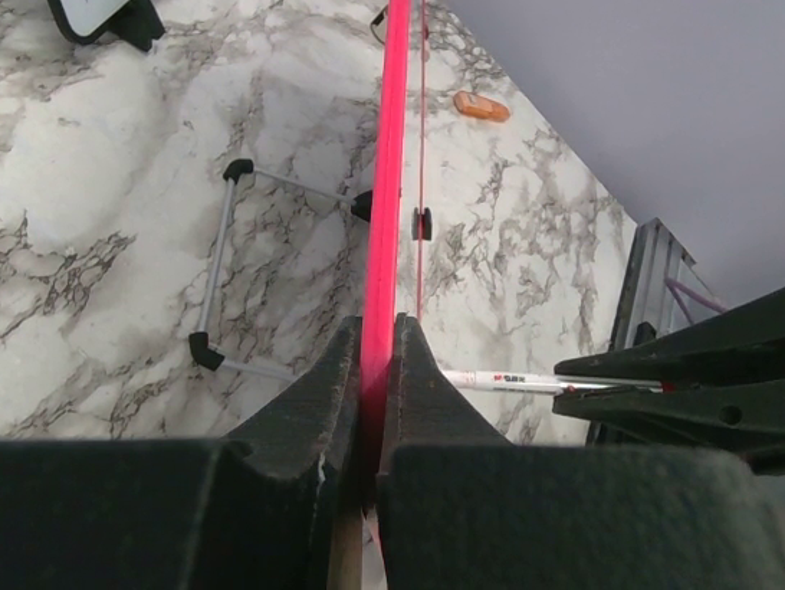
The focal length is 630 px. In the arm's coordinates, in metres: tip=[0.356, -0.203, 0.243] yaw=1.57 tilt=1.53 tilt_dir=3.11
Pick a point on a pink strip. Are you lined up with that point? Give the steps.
Pink strip: at (386, 205)
Spot straight below the gripper: (112, 524)
Offset right in the image: about -0.019 m (measured in the arm's xy plane; from this camera angle, the point appears right of the landing spot)
Offset up in the image: about 0.009 m
Image right, in the arm's axes = (cos(yaw), sin(yaw)) = (cos(1.57), sin(1.57)) = (0.001, 1.000)
Image up, in the arm's axes = (-sin(yaw), cos(yaw)) = (-1.000, 0.001)
Move = offset right * image right + offset up * image up = -0.019 * (0.001, 1.000) + 0.009 * (-1.000, 0.001) = (-0.009, -0.019) m
Goal = tip + move = (0.356, -0.203) + (-0.009, -0.019) = (0.347, -0.222) m
Distance to move = sqrt((-0.009)^2 + (-0.019)^2) = 0.021 m
Lined up (within 0.02 m)? 0.021 >= 0.02, so no
